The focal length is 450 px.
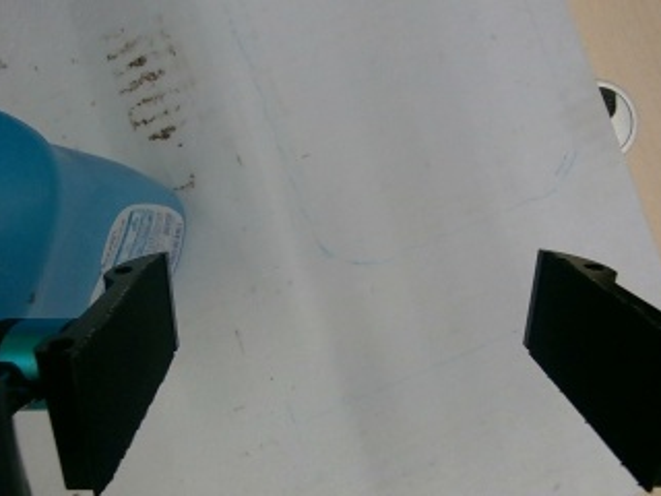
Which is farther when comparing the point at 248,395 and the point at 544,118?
the point at 544,118

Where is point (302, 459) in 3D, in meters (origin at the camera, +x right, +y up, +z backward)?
(-0.017, -0.128, -0.270)

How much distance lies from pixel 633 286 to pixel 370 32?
231mm

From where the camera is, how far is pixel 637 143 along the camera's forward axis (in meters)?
0.32

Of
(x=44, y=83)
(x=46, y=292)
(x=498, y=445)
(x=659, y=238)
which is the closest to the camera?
(x=46, y=292)

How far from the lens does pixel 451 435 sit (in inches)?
11.08

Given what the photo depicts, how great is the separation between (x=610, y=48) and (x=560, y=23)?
0.05 m

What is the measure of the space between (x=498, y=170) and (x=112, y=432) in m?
0.27

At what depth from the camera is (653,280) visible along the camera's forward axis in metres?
0.30

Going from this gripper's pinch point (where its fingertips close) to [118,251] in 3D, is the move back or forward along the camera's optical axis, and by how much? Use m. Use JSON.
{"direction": "forward", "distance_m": 0.047}

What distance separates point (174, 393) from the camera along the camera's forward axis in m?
0.26

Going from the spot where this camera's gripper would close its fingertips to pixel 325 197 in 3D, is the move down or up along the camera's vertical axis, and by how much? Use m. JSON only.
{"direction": "up", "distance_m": 0.037}

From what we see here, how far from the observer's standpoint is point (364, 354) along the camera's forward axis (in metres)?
0.28

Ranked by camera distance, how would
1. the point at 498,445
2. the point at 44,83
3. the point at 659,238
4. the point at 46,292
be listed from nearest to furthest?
the point at 46,292, the point at 44,83, the point at 498,445, the point at 659,238

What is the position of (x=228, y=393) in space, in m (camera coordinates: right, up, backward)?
(-0.062, -0.087, -0.266)

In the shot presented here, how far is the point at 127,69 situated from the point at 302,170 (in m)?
0.12

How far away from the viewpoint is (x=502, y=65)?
0.948 feet

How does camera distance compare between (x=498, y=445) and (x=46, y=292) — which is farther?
(x=498, y=445)

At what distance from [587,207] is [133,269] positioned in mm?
291

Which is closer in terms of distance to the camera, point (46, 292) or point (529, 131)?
point (46, 292)

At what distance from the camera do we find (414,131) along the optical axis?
0.28m

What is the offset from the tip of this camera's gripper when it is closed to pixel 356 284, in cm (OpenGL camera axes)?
(1.4, -1.6, -16.3)

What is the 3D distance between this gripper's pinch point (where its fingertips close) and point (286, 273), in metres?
0.16

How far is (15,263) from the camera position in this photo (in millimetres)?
101

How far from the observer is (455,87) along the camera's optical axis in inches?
11.22

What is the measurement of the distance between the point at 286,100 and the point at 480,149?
0.409 feet

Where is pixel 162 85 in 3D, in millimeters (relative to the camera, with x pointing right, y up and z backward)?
(-101, 97, -263)
